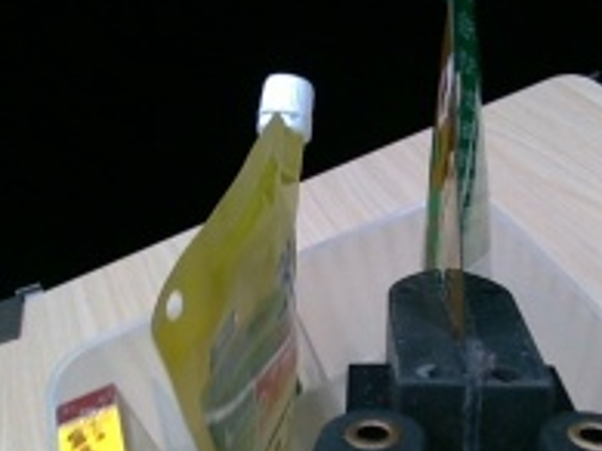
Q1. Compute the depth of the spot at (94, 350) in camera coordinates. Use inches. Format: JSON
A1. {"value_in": 13.0}

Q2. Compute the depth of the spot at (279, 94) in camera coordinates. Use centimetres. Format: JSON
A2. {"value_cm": 26.0}

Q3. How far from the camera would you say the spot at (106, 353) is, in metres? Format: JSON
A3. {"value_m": 0.334}

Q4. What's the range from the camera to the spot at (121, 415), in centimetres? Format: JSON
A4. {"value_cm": 25.5}

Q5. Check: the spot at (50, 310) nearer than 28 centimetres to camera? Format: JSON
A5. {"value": false}

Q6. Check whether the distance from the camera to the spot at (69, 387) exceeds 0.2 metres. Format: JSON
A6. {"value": true}

